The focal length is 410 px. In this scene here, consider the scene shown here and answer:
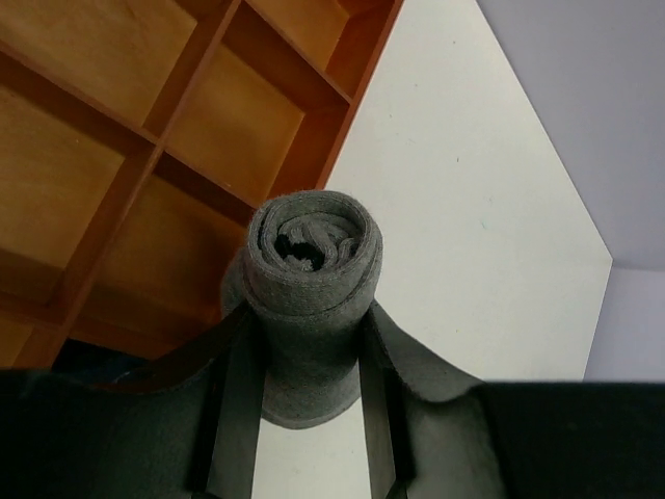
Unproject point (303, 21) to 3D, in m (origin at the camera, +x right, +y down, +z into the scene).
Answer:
(-0.018, -0.150, 0.262)

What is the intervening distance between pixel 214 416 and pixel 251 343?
0.110 ft

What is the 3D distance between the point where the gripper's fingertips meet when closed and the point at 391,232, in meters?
0.211

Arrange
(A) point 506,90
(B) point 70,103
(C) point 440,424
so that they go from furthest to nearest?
(A) point 506,90 > (B) point 70,103 > (C) point 440,424

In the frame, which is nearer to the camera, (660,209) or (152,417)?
(152,417)

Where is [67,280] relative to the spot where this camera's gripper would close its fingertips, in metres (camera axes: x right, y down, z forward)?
(-0.113, -0.005, 0.031)

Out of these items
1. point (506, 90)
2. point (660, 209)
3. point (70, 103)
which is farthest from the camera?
point (660, 209)

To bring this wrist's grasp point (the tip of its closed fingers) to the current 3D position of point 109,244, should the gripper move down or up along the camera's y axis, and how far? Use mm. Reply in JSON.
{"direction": "up", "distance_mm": 21}

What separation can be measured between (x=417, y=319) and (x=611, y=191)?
428 millimetres

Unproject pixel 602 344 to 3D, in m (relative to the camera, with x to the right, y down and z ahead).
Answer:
(0.545, 0.186, 0.808)

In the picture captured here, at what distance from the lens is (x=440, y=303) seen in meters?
0.413

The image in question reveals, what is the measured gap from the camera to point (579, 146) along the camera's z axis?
535mm

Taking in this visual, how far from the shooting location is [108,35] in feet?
0.628

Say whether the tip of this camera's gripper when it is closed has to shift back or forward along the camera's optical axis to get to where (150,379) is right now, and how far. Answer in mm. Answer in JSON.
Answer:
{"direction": "back", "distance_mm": 79}

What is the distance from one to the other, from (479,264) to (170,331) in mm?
345

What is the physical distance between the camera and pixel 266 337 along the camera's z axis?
12.4 cm

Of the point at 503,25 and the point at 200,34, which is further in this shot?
the point at 503,25

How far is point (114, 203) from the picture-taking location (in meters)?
0.179

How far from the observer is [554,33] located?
15.53 inches

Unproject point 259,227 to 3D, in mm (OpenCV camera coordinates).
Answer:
(-21, -7, 117)

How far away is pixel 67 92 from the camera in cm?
15.1

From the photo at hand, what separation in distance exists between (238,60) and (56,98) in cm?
10.7

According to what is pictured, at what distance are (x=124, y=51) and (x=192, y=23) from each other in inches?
1.63

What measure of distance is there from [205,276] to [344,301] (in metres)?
0.151

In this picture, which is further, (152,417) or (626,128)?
(626,128)

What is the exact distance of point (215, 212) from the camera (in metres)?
0.239

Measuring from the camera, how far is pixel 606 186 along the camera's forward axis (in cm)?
59.4
